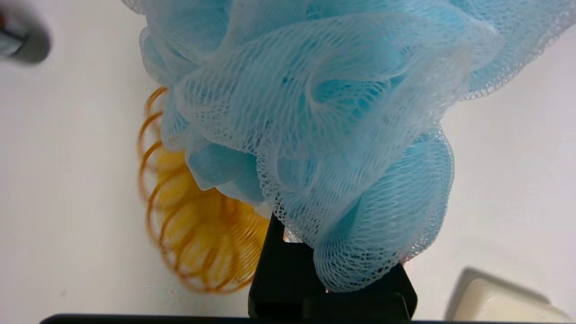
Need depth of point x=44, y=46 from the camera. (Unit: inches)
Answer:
That's 11.2 inches.
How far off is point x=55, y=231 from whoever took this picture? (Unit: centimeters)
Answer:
It's 29.6 centimeters away.
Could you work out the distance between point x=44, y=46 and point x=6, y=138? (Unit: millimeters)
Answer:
Just about 103 millimeters.
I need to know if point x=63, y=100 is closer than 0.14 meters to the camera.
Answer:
Nope
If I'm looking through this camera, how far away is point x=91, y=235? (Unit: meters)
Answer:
Estimated at 0.295 meters.
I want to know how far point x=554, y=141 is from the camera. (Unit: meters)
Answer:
Roughly 0.277 meters from the viewpoint.
